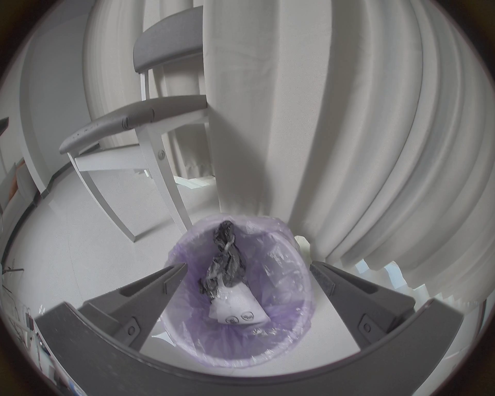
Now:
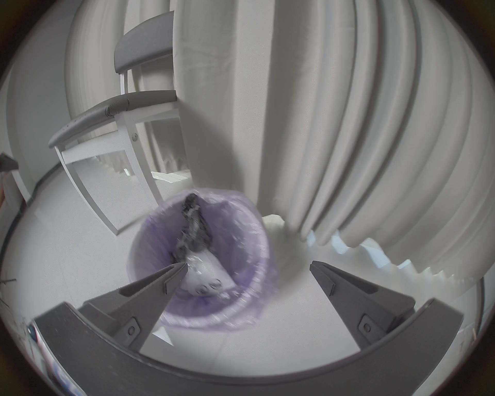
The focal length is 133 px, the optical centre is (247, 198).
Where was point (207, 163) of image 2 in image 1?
[236, 177]
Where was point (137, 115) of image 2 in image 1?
[162, 126]
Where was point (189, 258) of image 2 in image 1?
[220, 290]
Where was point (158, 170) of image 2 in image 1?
[179, 175]
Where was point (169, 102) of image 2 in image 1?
[198, 110]
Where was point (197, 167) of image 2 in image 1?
[225, 181]
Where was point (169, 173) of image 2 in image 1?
[190, 179]
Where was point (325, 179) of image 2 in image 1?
[368, 213]
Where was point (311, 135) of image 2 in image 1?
[359, 163]
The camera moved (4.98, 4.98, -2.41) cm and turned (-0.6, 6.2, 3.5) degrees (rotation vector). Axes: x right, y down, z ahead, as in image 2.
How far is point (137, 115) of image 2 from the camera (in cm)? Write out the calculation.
Match in image 1: (162, 126)
Lens distortion: too large to triangulate
Estimated depth ≈ 17.1 cm
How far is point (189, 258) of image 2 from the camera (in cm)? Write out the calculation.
Match in image 1: (220, 290)
Lens distortion: too large to triangulate
Estimated depth ≈ 22.1 cm
